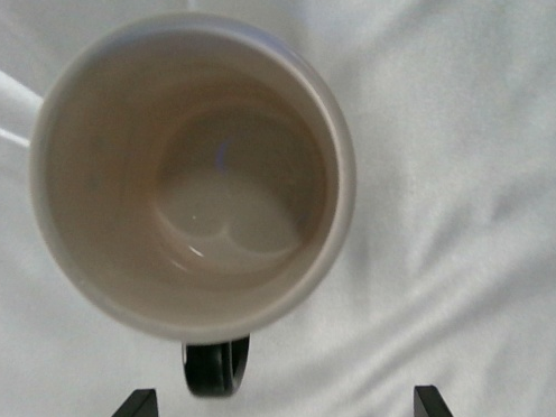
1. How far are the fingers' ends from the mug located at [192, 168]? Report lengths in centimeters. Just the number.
10.4
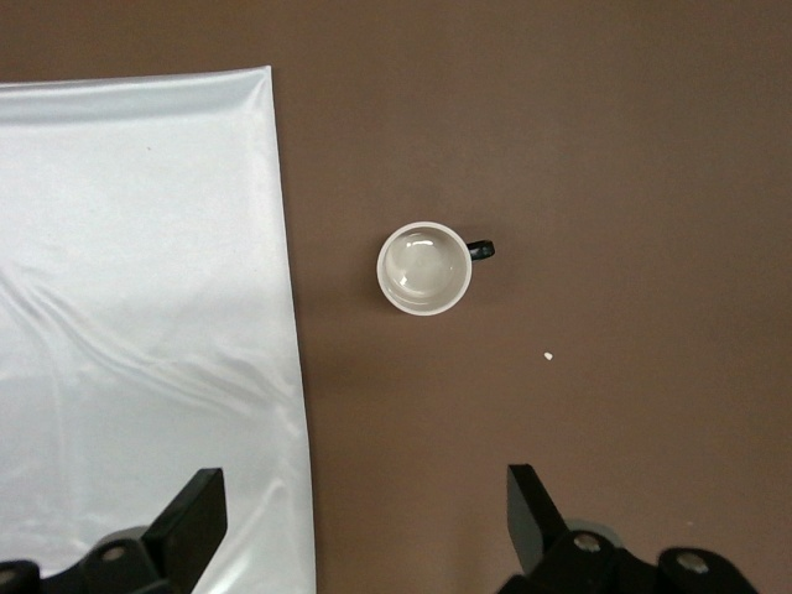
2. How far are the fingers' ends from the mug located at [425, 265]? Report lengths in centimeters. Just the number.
40.4
